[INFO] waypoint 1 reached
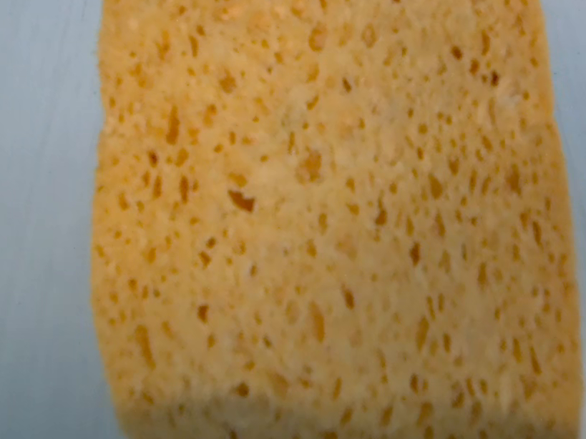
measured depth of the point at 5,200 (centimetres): 13.6
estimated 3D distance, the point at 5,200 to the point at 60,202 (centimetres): 1.4
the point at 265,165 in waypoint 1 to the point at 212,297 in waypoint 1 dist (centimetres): 1.7
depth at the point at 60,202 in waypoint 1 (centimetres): 13.4
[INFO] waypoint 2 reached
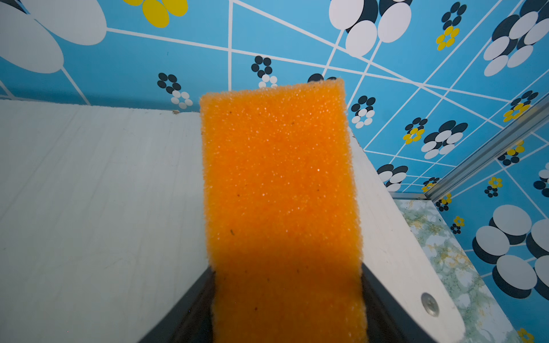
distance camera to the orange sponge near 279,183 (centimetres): 7.6
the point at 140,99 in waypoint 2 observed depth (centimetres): 36.4
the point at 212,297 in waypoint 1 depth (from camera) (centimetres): 6.7
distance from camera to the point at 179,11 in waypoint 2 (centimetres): 28.1
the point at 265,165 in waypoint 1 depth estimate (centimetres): 6.6
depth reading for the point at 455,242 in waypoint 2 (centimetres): 61.2
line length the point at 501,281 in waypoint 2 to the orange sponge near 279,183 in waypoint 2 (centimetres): 85.4
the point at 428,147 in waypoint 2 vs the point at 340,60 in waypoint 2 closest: point at 340,60 in waypoint 2
